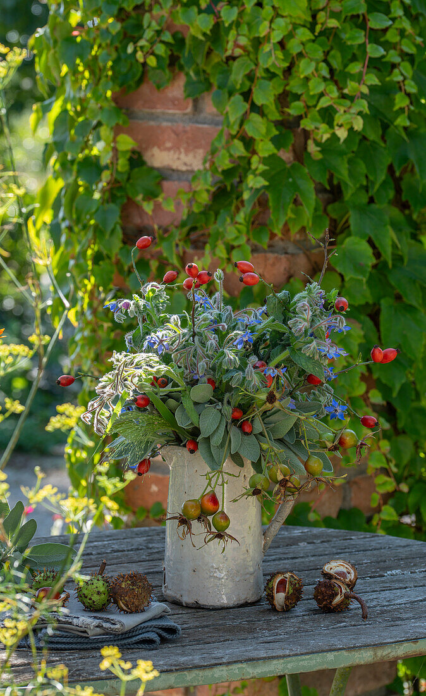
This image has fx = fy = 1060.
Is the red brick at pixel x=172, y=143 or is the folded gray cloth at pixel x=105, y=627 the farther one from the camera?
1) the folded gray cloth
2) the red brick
2
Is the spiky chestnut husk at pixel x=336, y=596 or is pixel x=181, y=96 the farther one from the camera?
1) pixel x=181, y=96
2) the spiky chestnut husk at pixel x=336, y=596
1
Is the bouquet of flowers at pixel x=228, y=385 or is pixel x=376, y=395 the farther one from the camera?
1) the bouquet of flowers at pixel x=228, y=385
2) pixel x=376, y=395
2
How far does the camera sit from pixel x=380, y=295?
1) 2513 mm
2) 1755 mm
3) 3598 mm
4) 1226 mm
2
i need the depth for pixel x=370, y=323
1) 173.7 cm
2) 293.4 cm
1
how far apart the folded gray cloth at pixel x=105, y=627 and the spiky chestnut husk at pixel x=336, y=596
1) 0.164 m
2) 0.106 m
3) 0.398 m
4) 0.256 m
4
